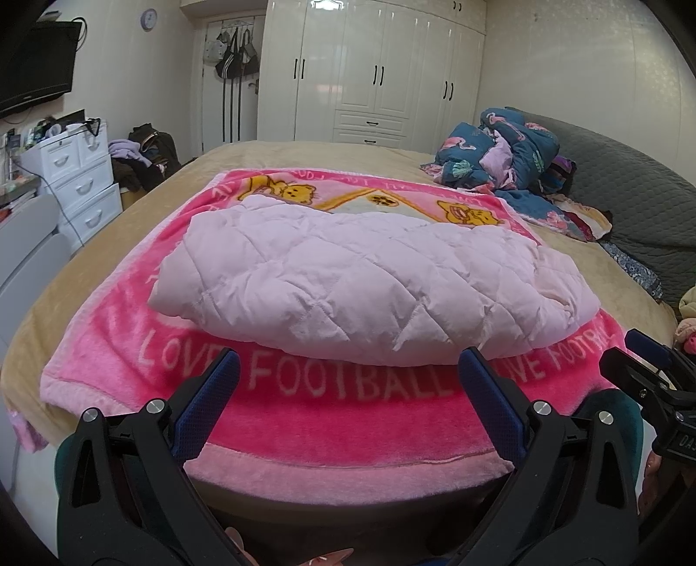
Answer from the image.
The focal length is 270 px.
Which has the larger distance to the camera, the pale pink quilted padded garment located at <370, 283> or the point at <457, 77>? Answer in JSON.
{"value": "point at <457, 77>"}
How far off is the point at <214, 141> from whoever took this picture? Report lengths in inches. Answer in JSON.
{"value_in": 112.4}
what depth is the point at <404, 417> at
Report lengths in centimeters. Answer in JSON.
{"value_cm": 24.9}
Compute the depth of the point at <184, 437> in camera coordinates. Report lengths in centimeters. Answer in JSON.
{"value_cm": 6.0}
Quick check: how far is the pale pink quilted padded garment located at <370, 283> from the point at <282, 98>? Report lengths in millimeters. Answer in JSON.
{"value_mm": 2757}
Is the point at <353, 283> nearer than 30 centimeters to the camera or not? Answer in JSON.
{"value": true}
